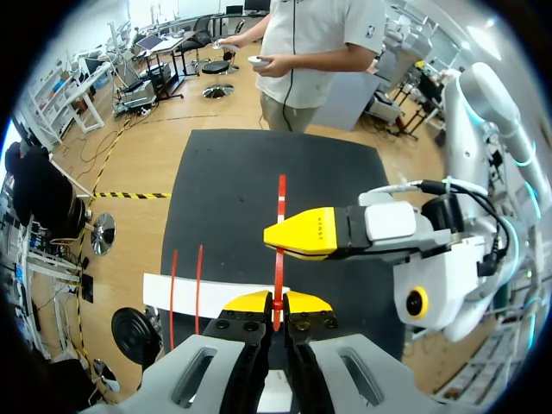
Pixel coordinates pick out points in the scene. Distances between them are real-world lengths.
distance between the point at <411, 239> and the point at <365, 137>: 209cm
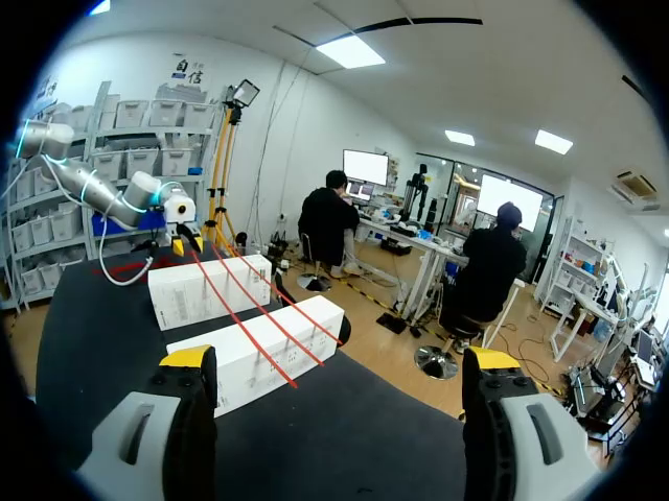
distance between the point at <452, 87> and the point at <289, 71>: 212cm
